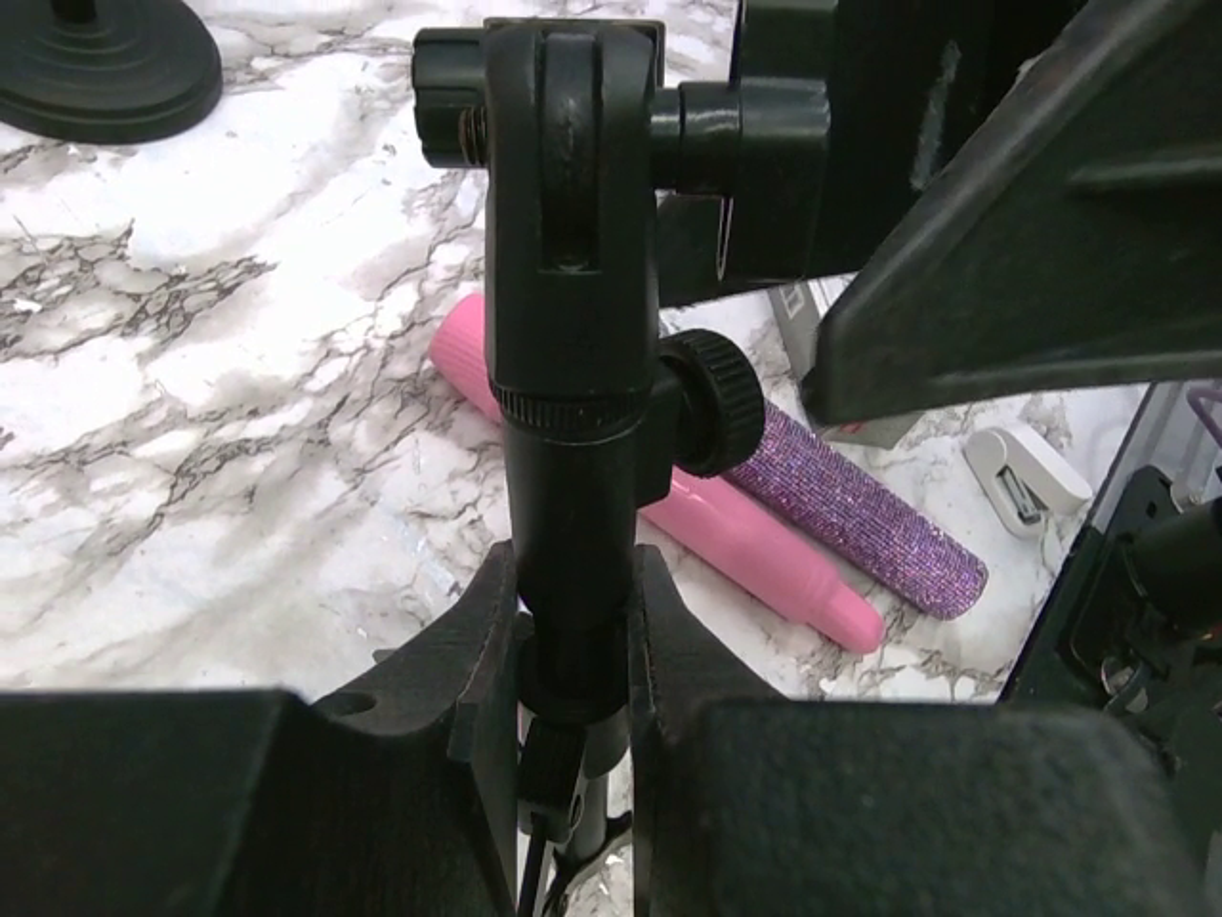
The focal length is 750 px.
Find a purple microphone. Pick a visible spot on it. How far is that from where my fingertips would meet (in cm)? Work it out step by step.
Where the fingertips would meet: at (583, 562), depth ≈ 14.9 cm
Purple microphone: at (795, 472), depth ≈ 34.6 cm
Forward = object depth - fingertip depth = 34.6 - 14.9 = 19.7 cm
Right of the fingertips ≈ 8.9 cm
Down from the fingertips ≈ -1.7 cm
Total distance = √(forward² + right² + down²) = √(19.7² + 8.9² + (-1.7)²) = 21.7 cm
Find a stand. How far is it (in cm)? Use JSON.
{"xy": [96, 71], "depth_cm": 32.5}
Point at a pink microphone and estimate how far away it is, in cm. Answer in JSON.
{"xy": [711, 516], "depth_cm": 31.9}
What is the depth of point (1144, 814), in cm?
3.2
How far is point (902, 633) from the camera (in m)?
0.365
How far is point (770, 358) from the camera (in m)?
0.425
